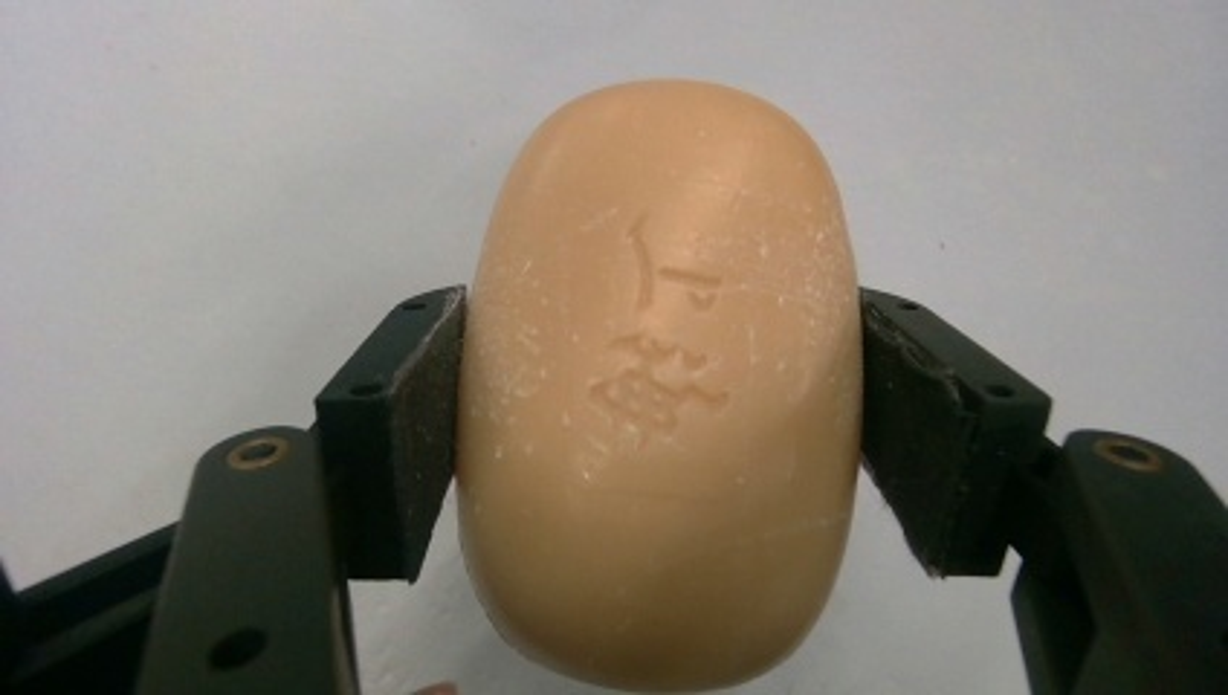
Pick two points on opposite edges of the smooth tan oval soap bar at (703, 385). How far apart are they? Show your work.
Actual span ≈ 5.7 cm
Edge pixels: (461, 385), (858, 385)
Span in pixels = 858 − 461 = 397 px
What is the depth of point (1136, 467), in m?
0.068
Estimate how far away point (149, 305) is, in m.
0.168
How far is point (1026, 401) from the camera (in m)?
0.072
